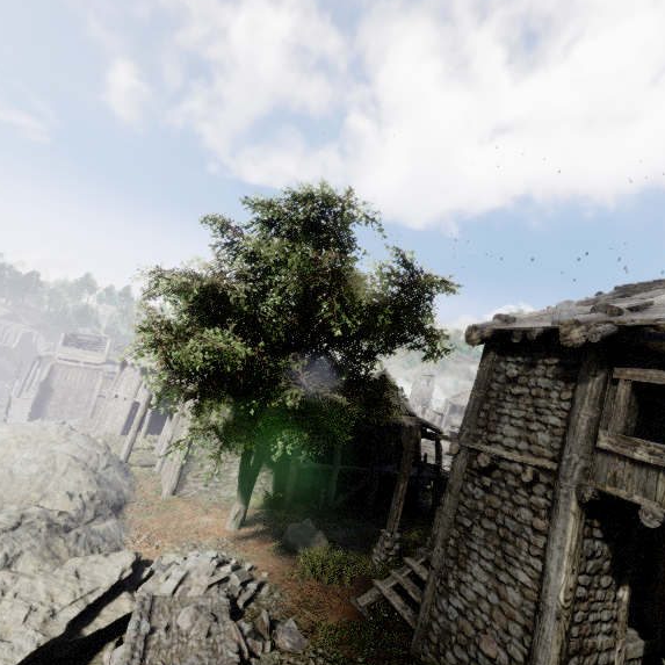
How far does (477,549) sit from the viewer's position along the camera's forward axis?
7.96m

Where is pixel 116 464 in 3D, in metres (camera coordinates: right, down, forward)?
(-11.19, 6.88, 20.01)

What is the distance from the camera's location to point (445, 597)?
27.1 feet

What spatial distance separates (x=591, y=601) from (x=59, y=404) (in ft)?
164

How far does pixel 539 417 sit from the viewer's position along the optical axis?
7.75m

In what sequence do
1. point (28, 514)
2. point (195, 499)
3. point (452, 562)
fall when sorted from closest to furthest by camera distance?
point (452, 562) → point (28, 514) → point (195, 499)

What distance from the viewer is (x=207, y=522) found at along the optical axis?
15.4m

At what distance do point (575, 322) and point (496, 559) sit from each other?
16.5ft

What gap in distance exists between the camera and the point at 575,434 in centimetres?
685

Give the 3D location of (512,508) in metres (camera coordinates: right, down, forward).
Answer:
(3.72, 3.62, 7.57)

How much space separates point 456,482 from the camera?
888 cm

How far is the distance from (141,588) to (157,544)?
416 cm

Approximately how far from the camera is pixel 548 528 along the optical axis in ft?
22.4

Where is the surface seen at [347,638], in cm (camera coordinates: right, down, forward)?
(38, 723, 893)

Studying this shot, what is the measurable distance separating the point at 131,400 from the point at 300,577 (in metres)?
24.8

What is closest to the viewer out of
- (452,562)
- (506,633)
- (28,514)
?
(506,633)

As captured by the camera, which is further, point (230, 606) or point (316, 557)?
point (316, 557)

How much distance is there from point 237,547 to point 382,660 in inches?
276

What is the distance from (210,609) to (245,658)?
1574mm

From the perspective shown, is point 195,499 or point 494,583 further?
point 195,499

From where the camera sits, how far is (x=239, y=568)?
11.6 m

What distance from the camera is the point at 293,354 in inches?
416

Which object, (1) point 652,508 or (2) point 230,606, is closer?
(1) point 652,508
